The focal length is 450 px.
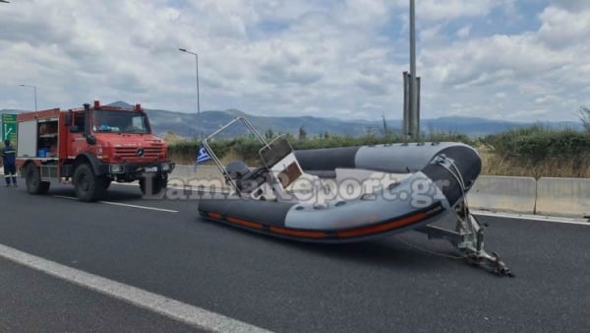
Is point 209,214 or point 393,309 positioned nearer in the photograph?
point 393,309

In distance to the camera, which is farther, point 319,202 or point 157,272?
point 319,202

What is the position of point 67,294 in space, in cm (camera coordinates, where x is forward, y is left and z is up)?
(416, 211, -118)

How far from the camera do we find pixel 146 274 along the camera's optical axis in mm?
4715

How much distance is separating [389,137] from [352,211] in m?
8.04

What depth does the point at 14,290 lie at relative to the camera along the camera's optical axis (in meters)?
4.29

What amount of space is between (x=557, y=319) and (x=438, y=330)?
100 centimetres

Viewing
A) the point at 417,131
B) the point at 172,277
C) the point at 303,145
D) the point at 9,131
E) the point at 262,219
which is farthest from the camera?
the point at 9,131

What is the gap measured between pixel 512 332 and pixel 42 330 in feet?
11.6

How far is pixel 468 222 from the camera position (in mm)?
4934

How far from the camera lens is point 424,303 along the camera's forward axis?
385 centimetres

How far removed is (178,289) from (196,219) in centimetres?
366

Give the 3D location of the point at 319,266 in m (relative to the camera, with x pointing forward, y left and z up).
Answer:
(4.96, -0.27, -1.11)

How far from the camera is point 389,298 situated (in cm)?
399

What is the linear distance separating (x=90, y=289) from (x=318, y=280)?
2191 millimetres

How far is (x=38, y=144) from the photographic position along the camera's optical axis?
1243cm

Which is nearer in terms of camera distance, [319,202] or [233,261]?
[233,261]

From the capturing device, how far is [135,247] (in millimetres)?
5848

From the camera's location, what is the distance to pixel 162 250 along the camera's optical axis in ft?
18.7

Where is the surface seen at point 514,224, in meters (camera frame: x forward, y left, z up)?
(6.97, -3.42, -0.90)

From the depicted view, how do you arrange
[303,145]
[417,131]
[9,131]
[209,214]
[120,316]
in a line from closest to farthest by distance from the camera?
[120,316], [209,214], [417,131], [303,145], [9,131]

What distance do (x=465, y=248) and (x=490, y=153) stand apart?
606 cm

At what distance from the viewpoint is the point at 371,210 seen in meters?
4.80
